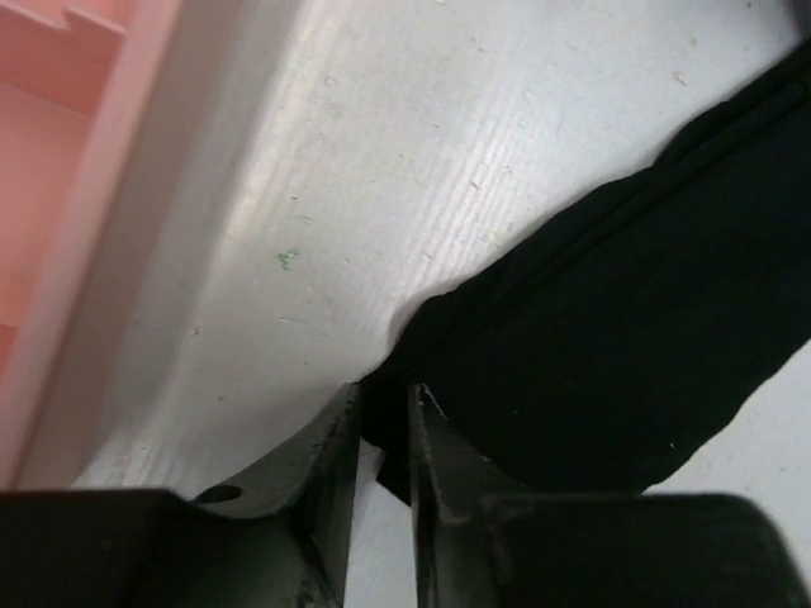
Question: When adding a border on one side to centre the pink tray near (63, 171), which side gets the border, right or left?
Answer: left

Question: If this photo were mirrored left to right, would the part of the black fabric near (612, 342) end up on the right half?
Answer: no

